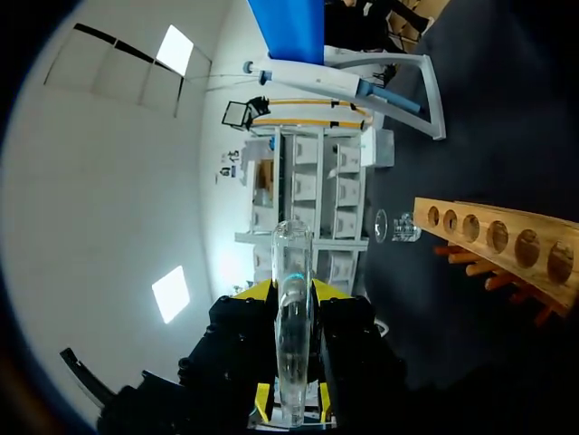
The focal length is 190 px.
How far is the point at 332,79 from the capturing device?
0.564ft

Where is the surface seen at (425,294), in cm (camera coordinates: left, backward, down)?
(-23.4, -25.4, 14.7)

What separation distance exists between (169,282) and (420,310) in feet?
8.055

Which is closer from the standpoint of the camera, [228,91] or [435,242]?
[435,242]

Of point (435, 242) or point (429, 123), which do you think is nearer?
point (429, 123)

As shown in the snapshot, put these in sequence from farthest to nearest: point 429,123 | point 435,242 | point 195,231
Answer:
1. point 195,231
2. point 435,242
3. point 429,123

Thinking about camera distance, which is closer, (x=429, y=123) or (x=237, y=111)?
(x=429, y=123)

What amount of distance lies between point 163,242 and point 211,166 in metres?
1.220

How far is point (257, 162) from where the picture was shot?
2023 millimetres

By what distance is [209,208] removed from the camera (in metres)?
2.556

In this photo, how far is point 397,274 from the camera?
1.280 ft

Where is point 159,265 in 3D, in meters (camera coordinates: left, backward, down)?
(1.544, -1.755, 0.617)

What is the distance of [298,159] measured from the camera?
1.771 metres

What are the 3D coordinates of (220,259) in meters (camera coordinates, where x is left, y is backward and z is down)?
(1.099, -2.674, 0.722)

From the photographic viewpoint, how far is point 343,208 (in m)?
1.886

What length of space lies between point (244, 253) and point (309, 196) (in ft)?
4.412

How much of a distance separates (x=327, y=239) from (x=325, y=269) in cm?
53.6

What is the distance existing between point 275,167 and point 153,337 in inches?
96.05

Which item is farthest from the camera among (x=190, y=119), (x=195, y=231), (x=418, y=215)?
(x=195, y=231)

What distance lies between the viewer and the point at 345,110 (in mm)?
2033

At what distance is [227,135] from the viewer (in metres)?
2.338

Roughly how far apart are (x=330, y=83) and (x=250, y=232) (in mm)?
1905

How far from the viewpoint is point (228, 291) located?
2766 millimetres
